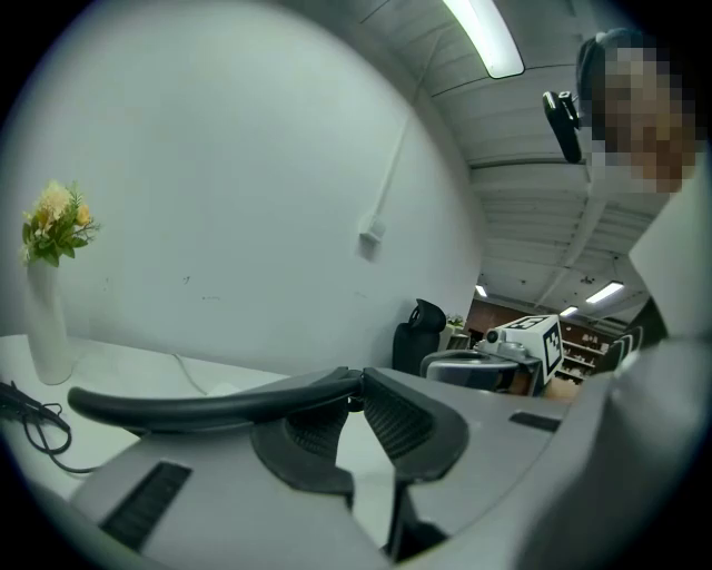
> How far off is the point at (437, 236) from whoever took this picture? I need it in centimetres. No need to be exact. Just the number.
104
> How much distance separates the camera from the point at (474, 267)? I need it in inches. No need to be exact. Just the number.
68
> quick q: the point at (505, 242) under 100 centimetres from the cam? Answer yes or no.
No
